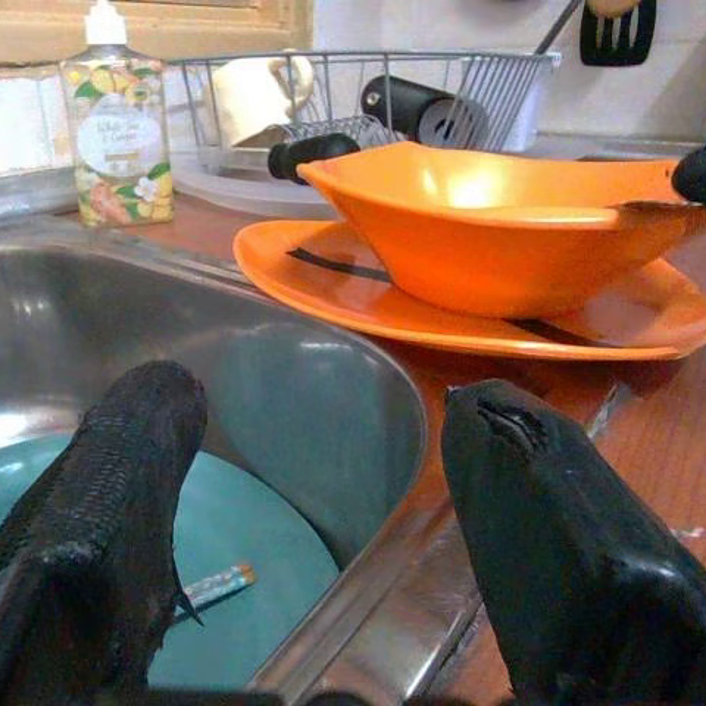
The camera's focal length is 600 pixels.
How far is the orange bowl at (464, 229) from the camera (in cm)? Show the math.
Physical size ≈ 12.4 cm
Opposite edges: (348, 222), (672, 244)
Size in the image = √((672 − 348)² + (244 − 222)²) = 325 px
Distance from the camera = focal length × physical size / size in the image = 600 × 12.4 / 325 = 22.9 cm
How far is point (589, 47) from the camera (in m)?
0.684
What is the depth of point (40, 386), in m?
0.445
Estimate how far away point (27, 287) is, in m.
0.421
